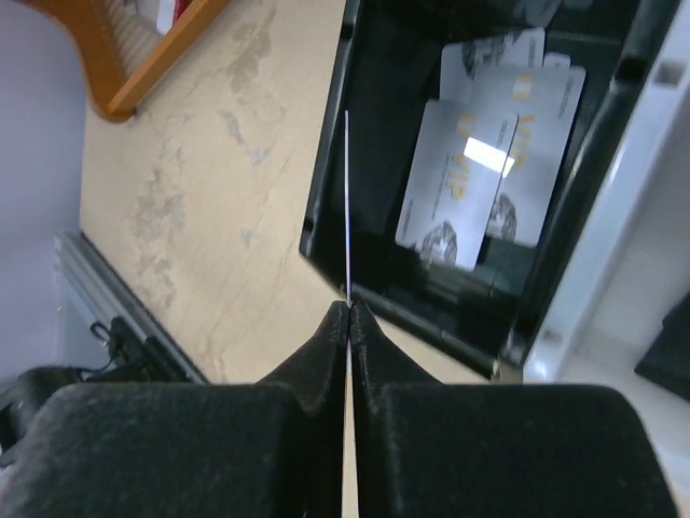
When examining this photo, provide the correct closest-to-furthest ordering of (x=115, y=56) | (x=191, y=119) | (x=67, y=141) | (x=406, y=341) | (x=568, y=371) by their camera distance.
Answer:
(x=568, y=371) < (x=406, y=341) < (x=191, y=119) < (x=115, y=56) < (x=67, y=141)

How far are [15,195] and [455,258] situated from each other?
2.002 feet

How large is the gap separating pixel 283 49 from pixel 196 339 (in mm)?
303

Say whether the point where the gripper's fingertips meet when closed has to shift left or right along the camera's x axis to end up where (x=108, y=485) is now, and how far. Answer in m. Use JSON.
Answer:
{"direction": "left", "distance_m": 0.016}

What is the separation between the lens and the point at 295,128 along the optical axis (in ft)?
1.042

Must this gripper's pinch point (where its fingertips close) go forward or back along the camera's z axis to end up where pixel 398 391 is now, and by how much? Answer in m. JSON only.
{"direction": "back", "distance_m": 0.115}

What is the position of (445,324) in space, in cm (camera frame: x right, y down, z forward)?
(5.0, 3.2, 22.4)

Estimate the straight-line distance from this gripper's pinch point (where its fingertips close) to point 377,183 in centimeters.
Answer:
10.9

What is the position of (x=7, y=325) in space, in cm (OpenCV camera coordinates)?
(-53.8, 9.4, 65.1)

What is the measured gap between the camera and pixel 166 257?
0.467 m

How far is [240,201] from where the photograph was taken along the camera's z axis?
0.371 meters

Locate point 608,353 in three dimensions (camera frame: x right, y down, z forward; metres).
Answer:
(0.128, 0.044, 0.208)

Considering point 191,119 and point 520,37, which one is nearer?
point 520,37

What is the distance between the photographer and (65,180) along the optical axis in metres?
0.593

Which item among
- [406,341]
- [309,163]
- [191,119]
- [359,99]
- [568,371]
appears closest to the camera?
[359,99]

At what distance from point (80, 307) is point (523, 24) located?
27.03 inches

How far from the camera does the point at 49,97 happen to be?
526 millimetres

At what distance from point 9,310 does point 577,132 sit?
78.4 cm

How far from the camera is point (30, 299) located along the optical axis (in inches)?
25.88

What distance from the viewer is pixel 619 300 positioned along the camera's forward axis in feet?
0.662

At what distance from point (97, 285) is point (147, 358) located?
15.9 centimetres

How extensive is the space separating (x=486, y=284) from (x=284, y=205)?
0.570 feet

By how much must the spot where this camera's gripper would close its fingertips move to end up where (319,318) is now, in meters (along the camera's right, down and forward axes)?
(-0.024, 0.027, 0.185)

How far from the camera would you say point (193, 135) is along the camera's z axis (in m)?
0.399

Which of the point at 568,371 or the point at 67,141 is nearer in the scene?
the point at 568,371

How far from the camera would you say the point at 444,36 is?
0.752ft

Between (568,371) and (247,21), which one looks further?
(247,21)
